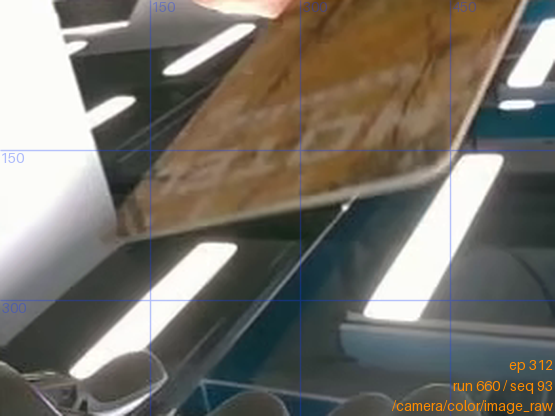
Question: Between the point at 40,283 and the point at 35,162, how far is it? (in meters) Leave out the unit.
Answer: 0.55

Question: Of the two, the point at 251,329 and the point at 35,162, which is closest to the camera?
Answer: point at 251,329

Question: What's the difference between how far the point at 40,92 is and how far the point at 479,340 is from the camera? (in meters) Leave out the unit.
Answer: 1.22

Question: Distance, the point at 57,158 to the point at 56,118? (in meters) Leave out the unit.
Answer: 0.18

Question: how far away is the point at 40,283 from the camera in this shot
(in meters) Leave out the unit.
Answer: 3.70

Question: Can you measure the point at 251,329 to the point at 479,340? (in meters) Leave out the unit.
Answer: 0.81

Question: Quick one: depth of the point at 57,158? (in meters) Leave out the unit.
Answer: 3.78

